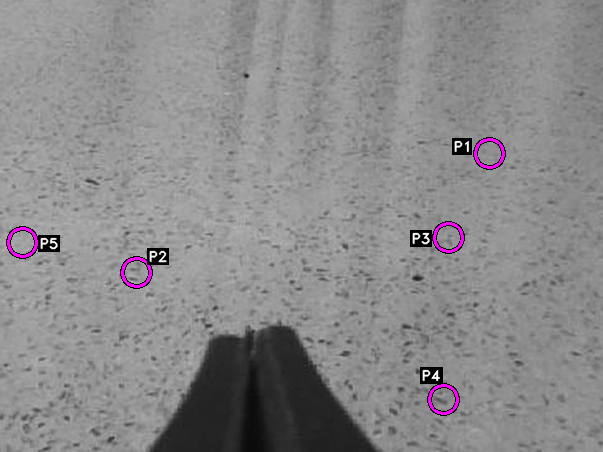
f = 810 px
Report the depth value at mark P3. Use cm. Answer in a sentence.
It's about 27.8 cm away.
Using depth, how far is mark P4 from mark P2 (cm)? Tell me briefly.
Close to 10.0 cm.
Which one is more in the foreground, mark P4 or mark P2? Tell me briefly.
Going with mark P4.
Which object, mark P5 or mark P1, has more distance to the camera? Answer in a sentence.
Mark P1 is farther.
